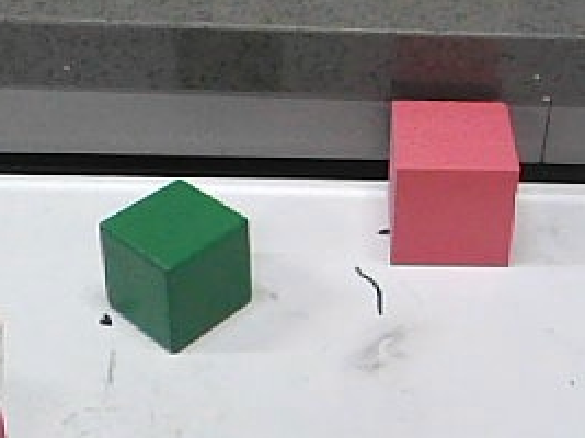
- direct distance the pink block seen at <454, 165>–the green cube seen at <176, 257> (inches): 5.3
- true width of the green cube seen at <176, 257> (inches): 2.9
- the pink block seen at <454, 165> - width (inches): 2.3
